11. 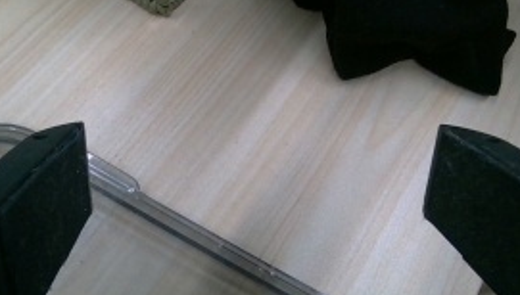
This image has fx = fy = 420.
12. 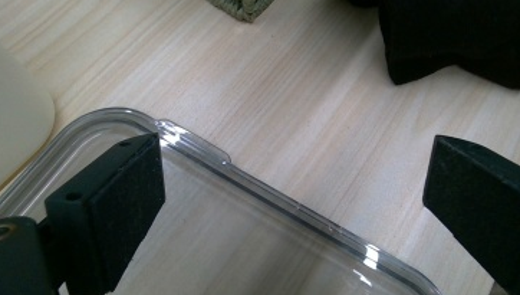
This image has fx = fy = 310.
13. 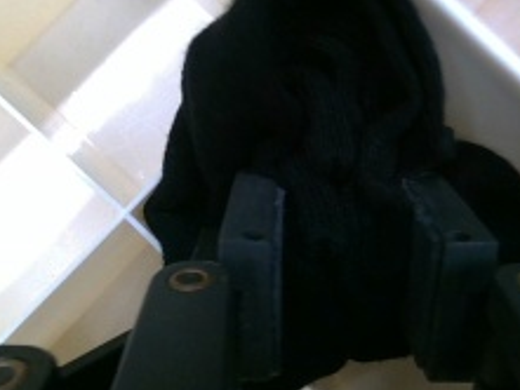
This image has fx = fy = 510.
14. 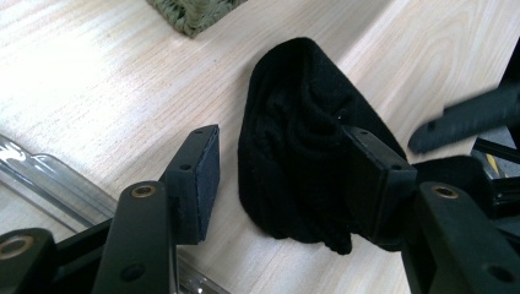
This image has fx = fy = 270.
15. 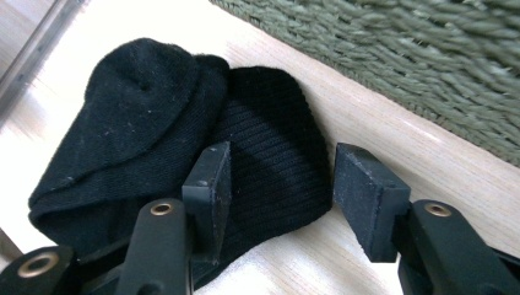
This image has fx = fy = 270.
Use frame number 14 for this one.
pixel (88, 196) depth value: 4 inches
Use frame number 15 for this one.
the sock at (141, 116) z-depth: 4 inches
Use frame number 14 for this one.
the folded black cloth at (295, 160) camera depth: 4 inches
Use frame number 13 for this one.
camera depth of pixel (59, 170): 6 inches
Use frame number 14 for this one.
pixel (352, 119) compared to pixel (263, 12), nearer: Pixel (352, 119)
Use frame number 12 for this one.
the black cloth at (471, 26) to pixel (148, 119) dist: 7 inches
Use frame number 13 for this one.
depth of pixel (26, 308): 6 inches
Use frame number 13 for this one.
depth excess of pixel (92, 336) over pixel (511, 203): 3 inches
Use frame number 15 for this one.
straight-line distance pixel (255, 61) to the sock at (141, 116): 3 inches
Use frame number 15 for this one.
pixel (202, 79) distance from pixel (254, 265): 3 inches
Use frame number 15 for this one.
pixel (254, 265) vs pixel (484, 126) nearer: Pixel (484, 126)
